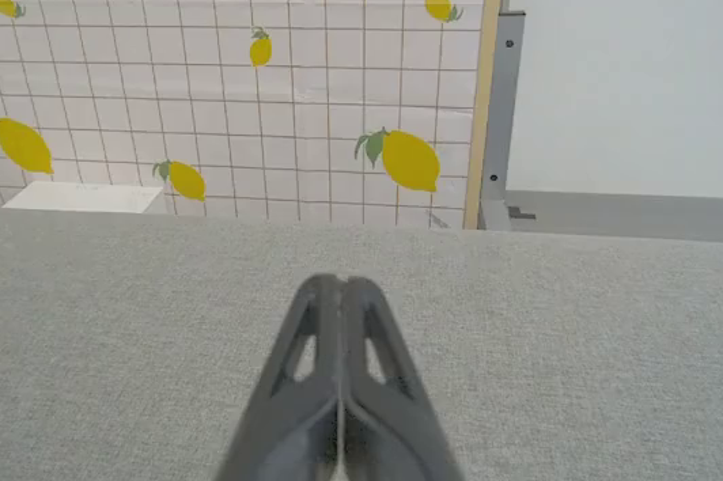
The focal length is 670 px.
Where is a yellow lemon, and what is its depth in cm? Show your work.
Position in the image: (408, 158)
Edges: (369, 135), (435, 178)
Size in pixels = sqrt((435 - 369)^2 + (178 - 135)^2) = 79 px
Actual size ≈ 11.2 cm
Depth = focal length * actual size / size in pixels = 670 * 11.2 / 79 = 95.0 cm
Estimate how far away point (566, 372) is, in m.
0.31
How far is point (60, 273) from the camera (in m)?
0.41
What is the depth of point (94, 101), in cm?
98.9
